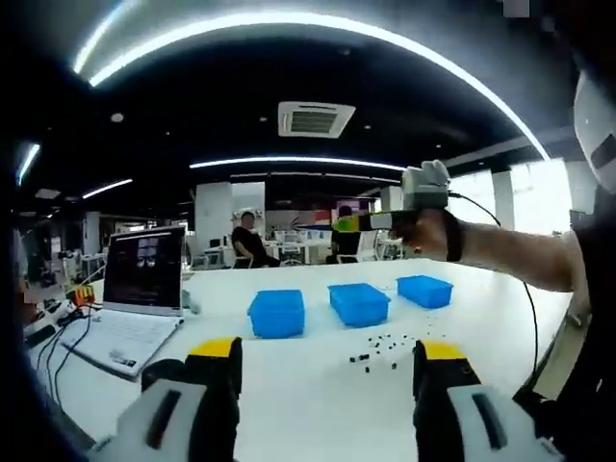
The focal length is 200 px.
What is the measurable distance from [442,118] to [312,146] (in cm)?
228.6

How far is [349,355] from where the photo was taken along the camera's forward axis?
311 millimetres

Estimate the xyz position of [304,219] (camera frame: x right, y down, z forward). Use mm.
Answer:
(-398, -686, 4618)

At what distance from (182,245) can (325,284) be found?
1.785ft

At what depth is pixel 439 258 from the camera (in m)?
0.276

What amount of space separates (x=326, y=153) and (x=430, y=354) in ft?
13.357

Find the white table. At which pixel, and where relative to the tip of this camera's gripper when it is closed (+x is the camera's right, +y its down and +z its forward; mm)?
(318,380), offset (-3, 137, 123)

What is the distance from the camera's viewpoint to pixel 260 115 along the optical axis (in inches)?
86.45

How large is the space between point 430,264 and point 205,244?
4.738 metres

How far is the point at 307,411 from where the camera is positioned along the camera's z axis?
18.6 cm

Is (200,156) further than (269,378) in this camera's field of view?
Yes

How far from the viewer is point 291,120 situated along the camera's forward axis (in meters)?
2.237

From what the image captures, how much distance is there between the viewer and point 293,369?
276mm

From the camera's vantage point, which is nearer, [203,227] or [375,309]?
[375,309]

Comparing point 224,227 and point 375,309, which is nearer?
point 375,309

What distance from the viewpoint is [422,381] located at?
0.074 meters

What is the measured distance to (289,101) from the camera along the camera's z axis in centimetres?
186.7

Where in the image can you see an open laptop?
(141, 289)

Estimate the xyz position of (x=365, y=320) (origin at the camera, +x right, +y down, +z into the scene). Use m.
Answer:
(0.097, 0.158, 0.430)
